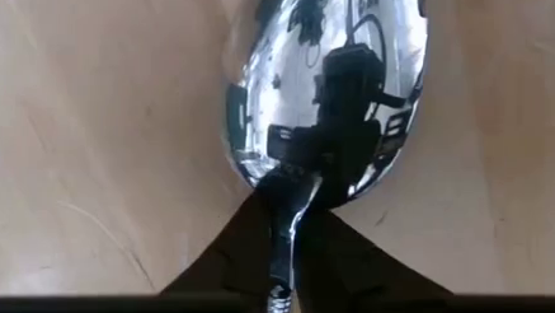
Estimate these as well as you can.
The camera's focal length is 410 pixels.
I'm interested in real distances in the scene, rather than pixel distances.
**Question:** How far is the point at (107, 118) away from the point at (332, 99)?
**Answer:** about 57 mm

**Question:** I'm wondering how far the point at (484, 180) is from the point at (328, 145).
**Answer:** about 43 mm

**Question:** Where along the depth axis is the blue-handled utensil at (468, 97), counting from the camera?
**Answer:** I don't see the blue-handled utensil anywhere in the frame.

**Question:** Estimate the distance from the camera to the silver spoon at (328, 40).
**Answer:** about 82 mm

